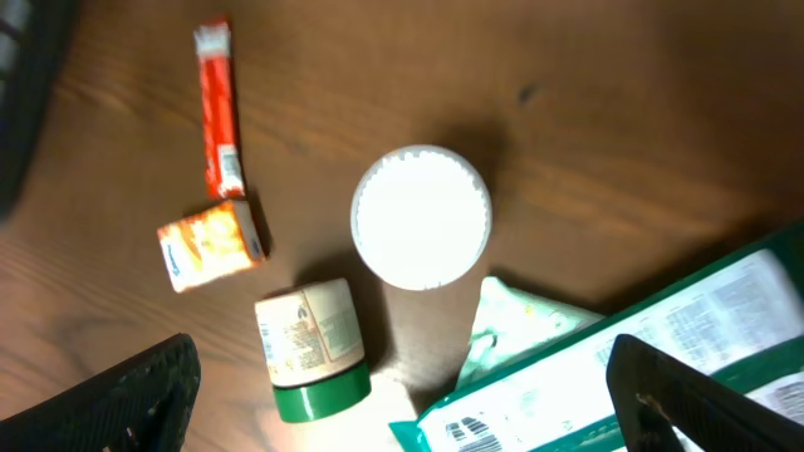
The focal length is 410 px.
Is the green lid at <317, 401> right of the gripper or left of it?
Left
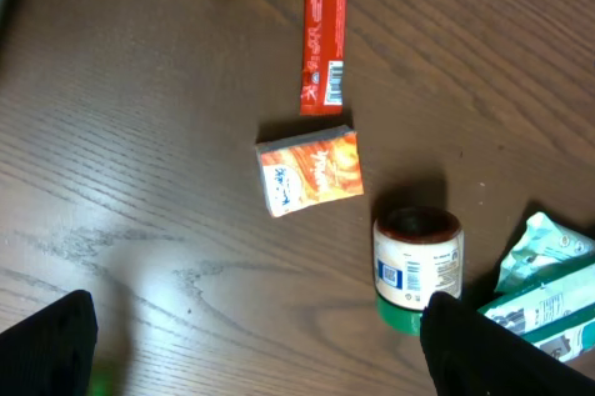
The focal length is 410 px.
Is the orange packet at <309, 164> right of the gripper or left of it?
Right
